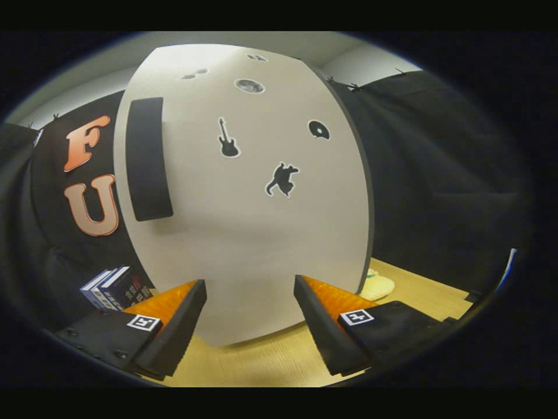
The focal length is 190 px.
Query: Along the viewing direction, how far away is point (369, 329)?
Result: 6.6 cm.
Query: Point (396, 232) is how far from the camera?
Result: 104.3 cm.
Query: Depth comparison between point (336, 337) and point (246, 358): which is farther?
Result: Point (246, 358).
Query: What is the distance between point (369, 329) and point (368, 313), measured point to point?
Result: 1.6 cm.
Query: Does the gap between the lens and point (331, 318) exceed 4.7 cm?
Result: Yes.
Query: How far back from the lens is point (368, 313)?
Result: 8.1 cm.
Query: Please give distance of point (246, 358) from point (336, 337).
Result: 39.6 cm.
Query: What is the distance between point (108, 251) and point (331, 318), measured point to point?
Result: 93.0 cm.
